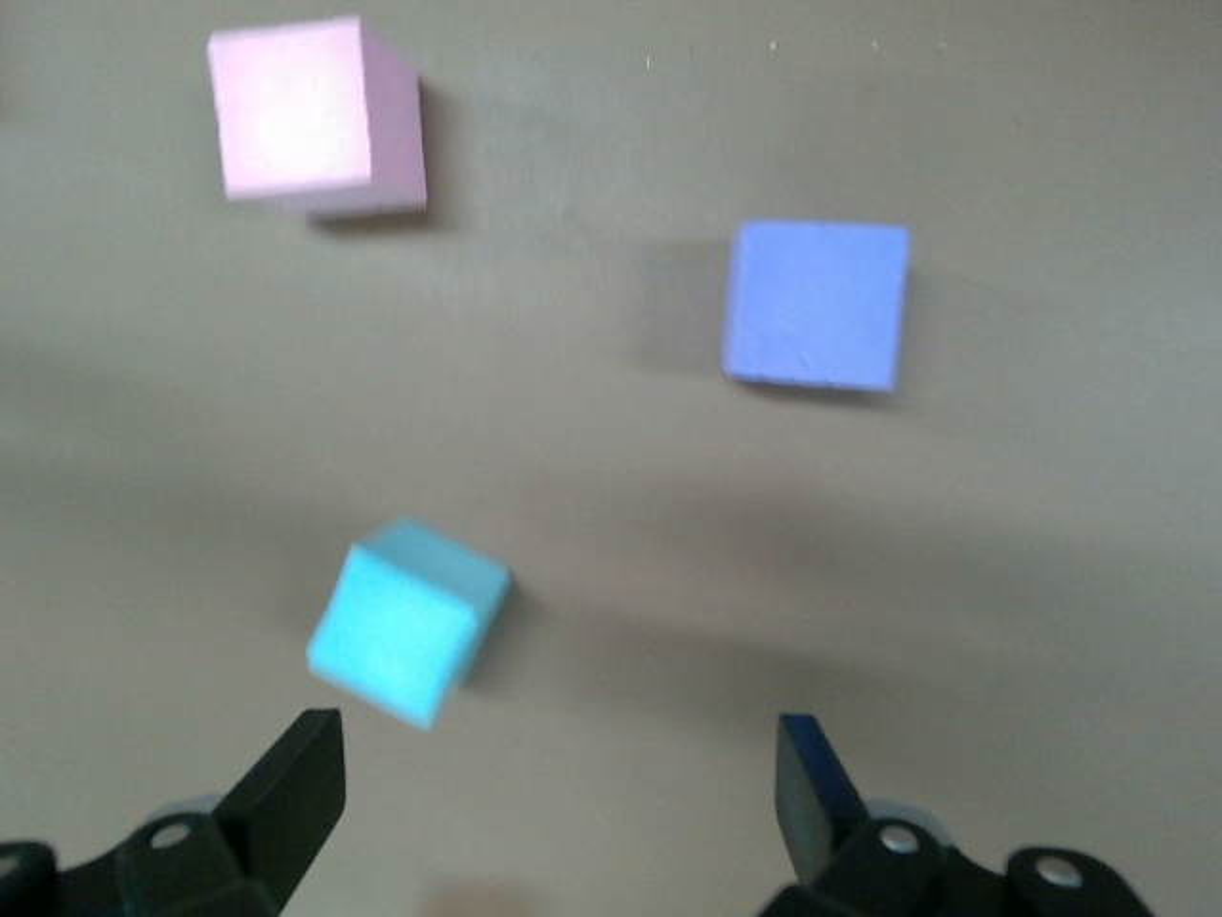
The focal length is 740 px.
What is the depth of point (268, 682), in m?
0.41
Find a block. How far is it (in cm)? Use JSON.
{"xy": [316, 100], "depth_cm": 29.5}
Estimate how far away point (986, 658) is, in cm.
36.5
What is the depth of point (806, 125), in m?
0.34
